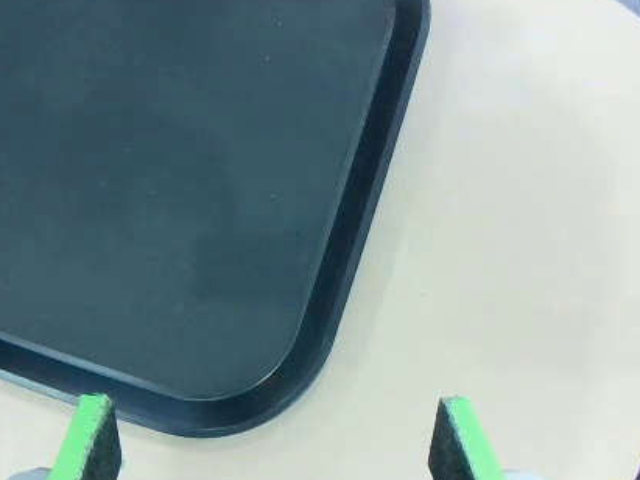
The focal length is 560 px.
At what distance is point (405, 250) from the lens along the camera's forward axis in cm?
27.1

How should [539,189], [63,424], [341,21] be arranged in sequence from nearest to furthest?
[63,424], [341,21], [539,189]

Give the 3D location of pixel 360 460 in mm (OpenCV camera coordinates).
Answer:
(21, 110, 266)

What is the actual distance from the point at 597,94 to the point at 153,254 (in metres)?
0.259

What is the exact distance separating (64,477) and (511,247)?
0.242 meters

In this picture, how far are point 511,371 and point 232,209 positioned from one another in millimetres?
167

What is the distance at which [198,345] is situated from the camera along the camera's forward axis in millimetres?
247

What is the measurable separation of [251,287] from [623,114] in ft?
0.785

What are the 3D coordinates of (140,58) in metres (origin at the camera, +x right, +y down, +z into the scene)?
(-0.081, -0.084, 0.241)

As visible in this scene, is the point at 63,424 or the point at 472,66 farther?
the point at 472,66

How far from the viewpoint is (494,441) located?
0.281 metres

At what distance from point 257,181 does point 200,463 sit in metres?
0.136

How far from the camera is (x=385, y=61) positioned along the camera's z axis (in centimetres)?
26.4

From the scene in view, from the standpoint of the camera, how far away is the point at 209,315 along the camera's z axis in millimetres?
248

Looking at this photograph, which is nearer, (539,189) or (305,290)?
(305,290)

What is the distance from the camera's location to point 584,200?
292mm

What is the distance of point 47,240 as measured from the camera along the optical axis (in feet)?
0.764

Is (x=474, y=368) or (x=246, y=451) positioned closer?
(x=246, y=451)

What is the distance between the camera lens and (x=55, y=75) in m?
0.233

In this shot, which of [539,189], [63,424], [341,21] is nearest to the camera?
[63,424]

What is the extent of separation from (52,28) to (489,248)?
0.241 metres

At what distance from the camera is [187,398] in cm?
24.5

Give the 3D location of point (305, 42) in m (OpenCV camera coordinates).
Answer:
(-0.006, -0.094, 0.257)
